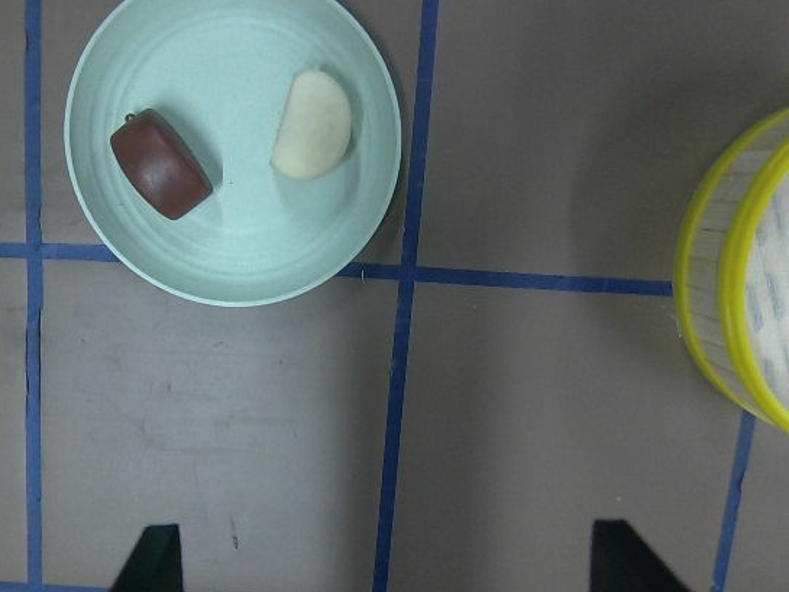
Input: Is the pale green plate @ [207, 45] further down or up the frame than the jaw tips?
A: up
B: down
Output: A
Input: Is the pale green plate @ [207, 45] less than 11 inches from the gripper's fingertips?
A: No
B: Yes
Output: A
